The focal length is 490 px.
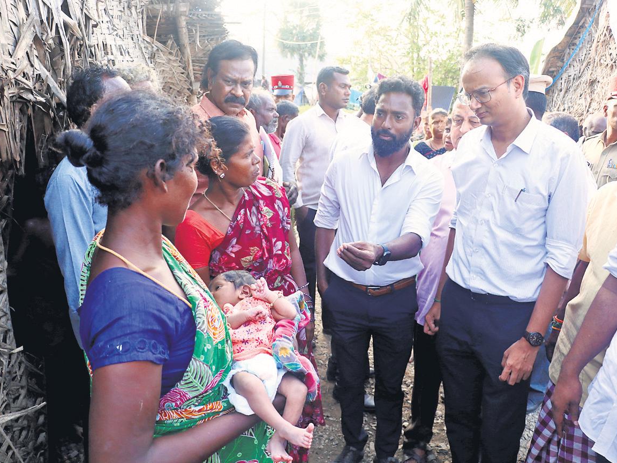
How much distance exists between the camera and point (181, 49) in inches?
269

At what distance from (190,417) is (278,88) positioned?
8.79m

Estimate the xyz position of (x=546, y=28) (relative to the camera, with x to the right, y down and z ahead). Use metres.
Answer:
(7.41, -6.33, 15.41)

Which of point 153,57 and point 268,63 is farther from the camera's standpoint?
point 268,63

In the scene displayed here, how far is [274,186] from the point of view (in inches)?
107

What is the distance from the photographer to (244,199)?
259cm

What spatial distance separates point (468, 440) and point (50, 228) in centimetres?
262

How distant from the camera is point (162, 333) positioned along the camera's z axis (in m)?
1.22

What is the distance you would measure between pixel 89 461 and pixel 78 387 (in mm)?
1767

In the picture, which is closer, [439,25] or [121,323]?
[121,323]

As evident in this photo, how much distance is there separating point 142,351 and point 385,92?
8.02 ft

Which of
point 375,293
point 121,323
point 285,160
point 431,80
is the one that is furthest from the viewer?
point 431,80

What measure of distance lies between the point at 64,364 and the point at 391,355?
1.90 metres

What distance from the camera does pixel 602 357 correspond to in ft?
7.16

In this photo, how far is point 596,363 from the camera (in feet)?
7.23

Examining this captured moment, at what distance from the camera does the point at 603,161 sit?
16.8ft

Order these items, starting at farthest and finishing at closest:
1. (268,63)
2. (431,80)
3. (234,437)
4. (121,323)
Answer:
1. (268,63)
2. (431,80)
3. (234,437)
4. (121,323)

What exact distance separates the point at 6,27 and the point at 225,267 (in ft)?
5.15

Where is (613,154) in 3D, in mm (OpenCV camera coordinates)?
(3079, -782, 5016)

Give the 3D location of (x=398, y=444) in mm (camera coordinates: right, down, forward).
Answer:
(588, 1398, 3225)

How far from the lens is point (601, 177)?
5057mm

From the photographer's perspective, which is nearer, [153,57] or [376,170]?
[376,170]

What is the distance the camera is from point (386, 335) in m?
3.00
